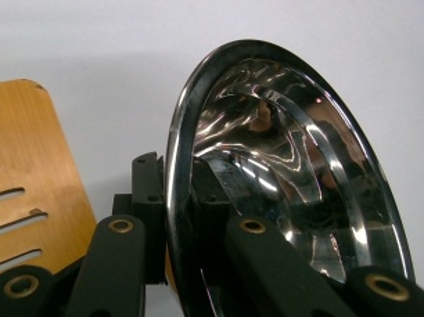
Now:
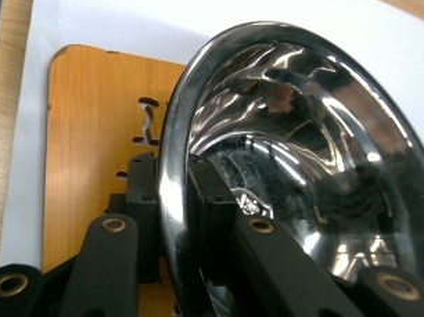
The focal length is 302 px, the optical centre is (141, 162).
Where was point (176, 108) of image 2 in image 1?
moved
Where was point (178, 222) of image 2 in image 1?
moved
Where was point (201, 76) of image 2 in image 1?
moved
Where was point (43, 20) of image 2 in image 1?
out of view
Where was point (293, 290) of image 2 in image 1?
on the gripper
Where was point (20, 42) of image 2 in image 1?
out of view
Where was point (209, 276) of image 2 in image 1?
on the gripper
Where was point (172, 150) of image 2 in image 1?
moved
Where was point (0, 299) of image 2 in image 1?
on the gripper
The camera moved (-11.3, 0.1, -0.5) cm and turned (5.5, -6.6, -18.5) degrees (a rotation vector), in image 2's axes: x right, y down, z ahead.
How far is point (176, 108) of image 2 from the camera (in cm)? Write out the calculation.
Same point in image 1: it moved, so can't triangulate
Depth by eye ≈ 8.7 cm
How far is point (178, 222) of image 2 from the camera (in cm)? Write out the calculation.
Same point in image 1: it moved, so can't triangulate
Depth by eye ≈ 7.7 cm
